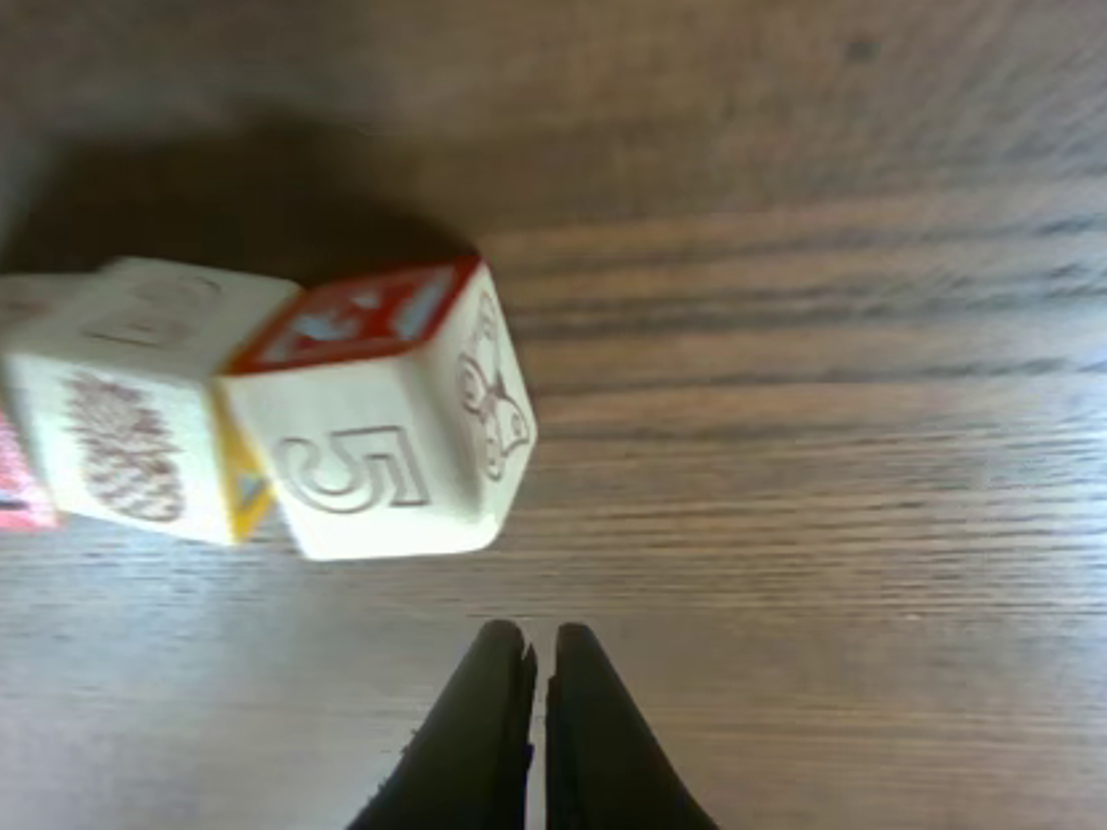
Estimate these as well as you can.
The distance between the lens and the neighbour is 12 cm.
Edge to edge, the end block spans 4 cm.
